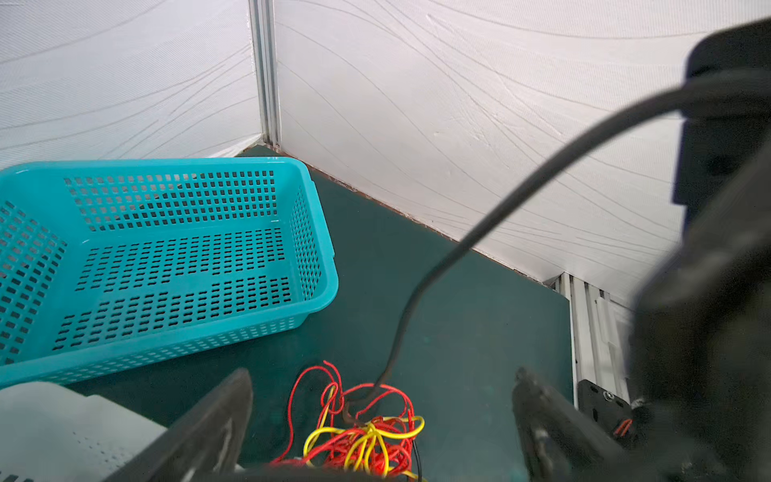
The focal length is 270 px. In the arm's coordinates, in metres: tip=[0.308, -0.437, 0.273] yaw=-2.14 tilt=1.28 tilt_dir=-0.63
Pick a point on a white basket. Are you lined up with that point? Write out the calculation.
White basket: pixel (70, 436)
Going straight down, the gripper lands: below the picture
Error right in the picture ≈ -0.205 m
Error up in the picture ≈ 0.014 m
Picture right, in the arm's axes = (cos(yaw), sin(yaw)) = (cos(-2.14), sin(-2.14)) = (-0.539, -0.842)
Picture up, in the arm's axes = (-sin(yaw), cos(yaw)) = (0.842, -0.539)
Move = error right × picture right + error up × picture up = -0.205 × (-0.539, -0.842) + 0.014 × (0.842, -0.539) = (0.122, 0.165) m
Target = tip + move = (0.308, -0.437) + (0.122, 0.165) = (0.430, -0.272) m
Distance to move = √(0.122² + 0.165²) = 0.205 m
Lined up (within 0.02 m)? 0.205 ≥ 0.02, so no
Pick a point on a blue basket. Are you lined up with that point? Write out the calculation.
Blue basket: pixel (162, 258)
Going straight down, the gripper lands: below the picture
Error right in the picture ≈ -0.277 m
Error up in the picture ≈ 0.227 m
Picture right, in the arm's axes = (cos(yaw), sin(yaw)) = (cos(-2.14), sin(-2.14)) = (-0.539, -0.842)
Picture up, in the arm's axes = (-sin(yaw), cos(yaw)) = (0.842, -0.539)
Move = error right × picture right + error up × picture up = -0.277 × (-0.539, -0.842) + 0.227 × (0.842, -0.539) = (0.340, 0.111) m
Target = tip + move = (0.308, -0.437) + (0.340, 0.111) = (0.648, -0.326) m
Distance to move = √(0.340² + 0.111²) = 0.358 m
Lined up (within 0.02 m)? 0.358 ≥ 0.02, so no
